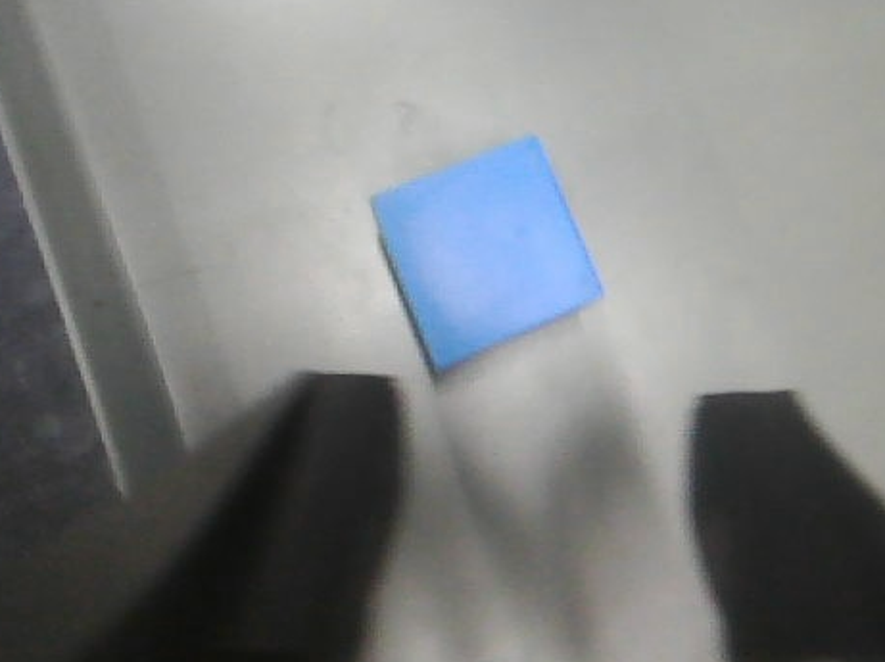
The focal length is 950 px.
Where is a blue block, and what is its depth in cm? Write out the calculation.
Location: (488, 258)
Edges: (399, 286), (571, 216)
Apparent size = √((571 - 399)² + (286 - 216)²) = 186 px
Physical size ≈ 3.6 cm
Distance = focal length · physical size / apparent size = 950 · 3.6 / 186 = 18.4 cm
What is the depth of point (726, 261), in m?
0.225
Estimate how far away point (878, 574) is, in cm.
8.2
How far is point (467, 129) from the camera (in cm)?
22.3
